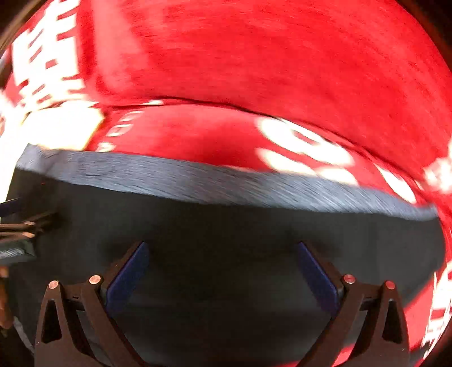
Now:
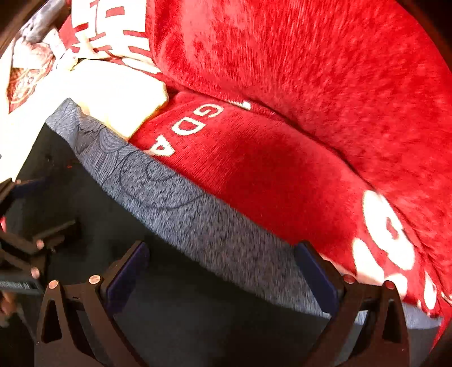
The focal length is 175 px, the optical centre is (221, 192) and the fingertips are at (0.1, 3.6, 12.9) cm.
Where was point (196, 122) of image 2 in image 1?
[126, 125]
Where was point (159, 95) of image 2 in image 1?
[97, 117]
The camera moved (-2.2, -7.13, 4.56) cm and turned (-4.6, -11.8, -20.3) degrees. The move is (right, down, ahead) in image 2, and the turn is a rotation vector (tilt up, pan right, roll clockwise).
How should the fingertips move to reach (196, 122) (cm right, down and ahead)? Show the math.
Match in image 1: (126, 125)
Lens distortion: too large to triangulate
Estimated depth ≈ 16.6 cm
Right of the camera ≈ -2.6 cm
Down from the camera ≈ -7.1 cm
Offset = (right, down, depth) − fingertips = (-2.6, -7.1, 16.6) − (0.1, 3.6, 12.9) = (-2.7, -10.7, 3.7) cm
Between the fingers? no
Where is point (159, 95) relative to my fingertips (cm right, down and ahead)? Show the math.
Match in image 1: (97, 117)
Lens distortion: too large to triangulate
Estimated depth ≈ 17.5 cm
Right of the camera ≈ -7.3 cm
Down from the camera ≈ -11.6 cm
Offset = (right, down, depth) − fingertips = (-7.3, -11.6, 17.5) − (0.1, 3.6, 12.9) = (-7.4, -15.2, 4.6) cm
Between the fingers? no
